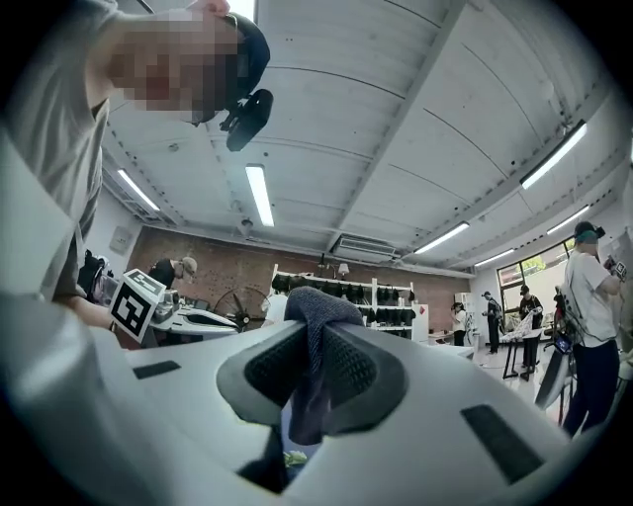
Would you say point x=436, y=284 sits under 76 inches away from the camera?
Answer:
no
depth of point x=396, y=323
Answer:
Roughly 2683 millimeters.
